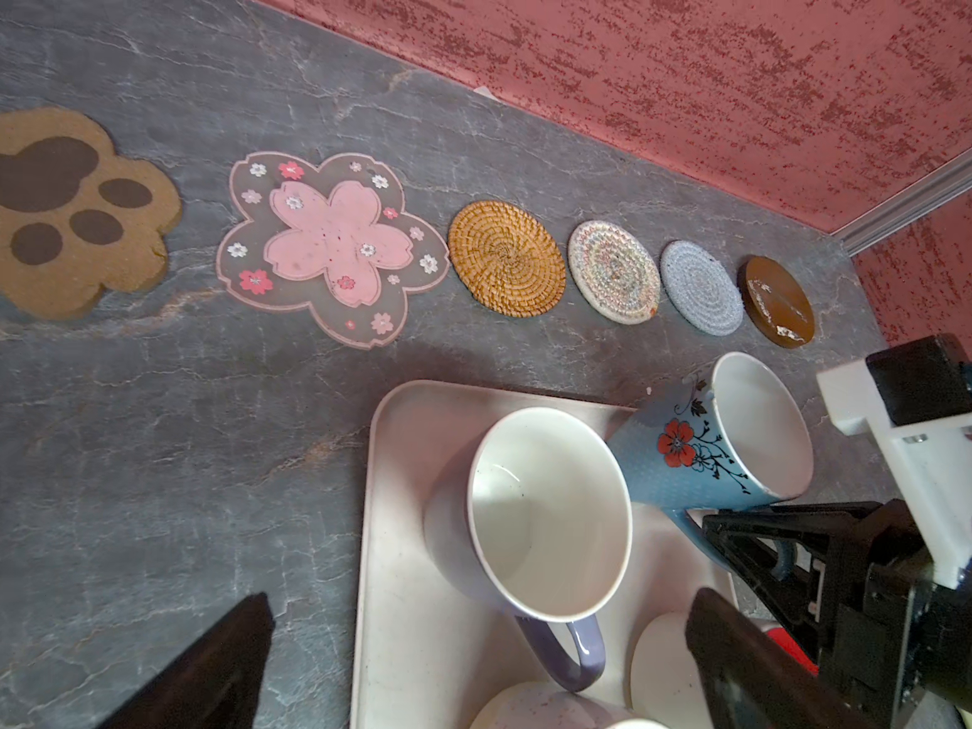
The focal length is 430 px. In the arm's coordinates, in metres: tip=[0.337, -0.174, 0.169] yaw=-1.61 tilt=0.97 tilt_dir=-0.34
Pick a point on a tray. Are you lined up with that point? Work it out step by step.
Tray: pixel (440, 652)
Going straight down, the gripper lands at: (362, 603)
Error right in the image ≈ 0.045 m
Error up in the image ≈ -0.023 m
Image right, in the arm's axes = (cos(yaw), sin(yaw)) = (cos(-1.61), sin(-1.61)) = (-0.039, -0.999)
Image up, in the arm's axes = (-sin(yaw), cos(yaw)) = (0.999, -0.039)
Move = error right * image right + error up * image up = 0.045 * (-0.039, -0.999) + (-0.023) * (0.999, -0.039) = (-0.025, -0.044) m
Goal = tip + move = (0.337, -0.174) + (-0.025, -0.044) = (0.312, -0.218) m
Length of the move = sqrt((-0.025)^2 + (-0.044)^2) = 0.051 m
Lined up (within 0.02 m)? 0.051 >= 0.02, so no
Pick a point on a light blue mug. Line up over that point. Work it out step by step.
Light blue mug: pixel (712, 445)
Going straight down, the gripper lands at: (362, 603)
Error right in the image ≈ 0.161 m
Error up in the image ≈ 0.069 m
Image right, in the arm's axes = (cos(yaw), sin(yaw)) = (cos(-1.61), sin(-1.61)) = (-0.039, -0.999)
Image up, in the arm's axes = (-sin(yaw), cos(yaw)) = (0.999, -0.039)
Move = error right * image right + error up * image up = 0.161 * (-0.039, -0.999) + 0.069 * (0.999, -0.039) = (0.063, -0.164) m
Goal = tip + move = (0.337, -0.174) + (0.063, -0.164) = (0.400, -0.338) m
Length of the move = sqrt(0.063^2 + (-0.164)^2) = 0.176 m
Lined up before the move (within 0.02 m)? 0.176 >= 0.02, so no
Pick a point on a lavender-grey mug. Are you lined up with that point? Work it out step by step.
Lavender-grey mug: pixel (528, 510)
Going straight down, the gripper lands at: (362, 603)
Error right in the image ≈ 0.100 m
Error up in the image ≈ 0.048 m
Image right, in the arm's axes = (cos(yaw), sin(yaw)) = (cos(-1.61), sin(-1.61)) = (-0.039, -0.999)
Image up, in the arm's axes = (-sin(yaw), cos(yaw)) = (0.999, -0.039)
Move = error right * image right + error up * image up = 0.100 * (-0.039, -0.999) + 0.048 * (0.999, -0.039) = (0.044, -0.102) m
Goal = tip + move = (0.337, -0.174) + (0.044, -0.102) = (0.381, -0.276) m
Length of the move = sqrt(0.044^2 + (-0.102)^2) = 0.111 m
Lined up (within 0.02 m)? 0.111 >= 0.02, so no
